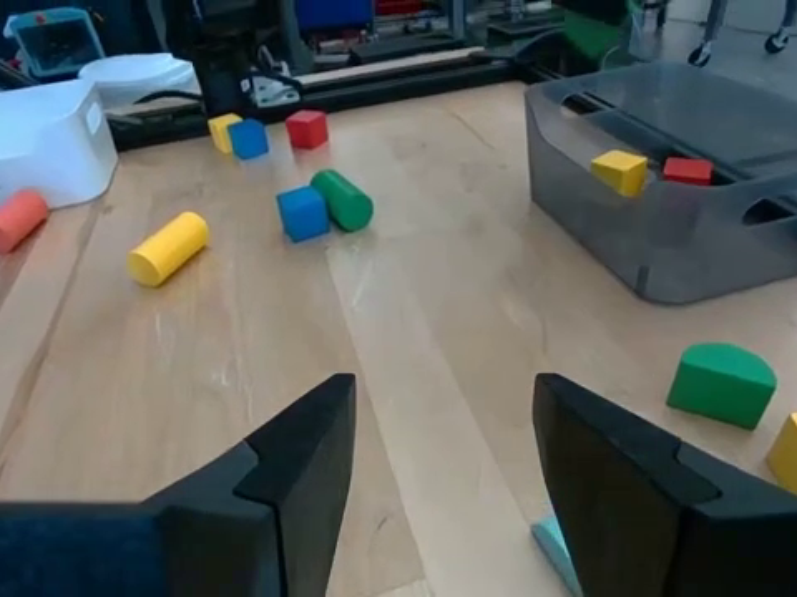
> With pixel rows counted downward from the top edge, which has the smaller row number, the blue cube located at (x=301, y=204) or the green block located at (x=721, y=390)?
the blue cube
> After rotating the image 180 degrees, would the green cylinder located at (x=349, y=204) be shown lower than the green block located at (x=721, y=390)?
yes
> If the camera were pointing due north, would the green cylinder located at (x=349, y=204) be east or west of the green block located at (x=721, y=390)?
west
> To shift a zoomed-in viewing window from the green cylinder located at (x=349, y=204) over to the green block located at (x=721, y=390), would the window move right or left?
right
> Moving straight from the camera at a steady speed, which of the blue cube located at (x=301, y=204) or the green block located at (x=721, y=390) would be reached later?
the blue cube
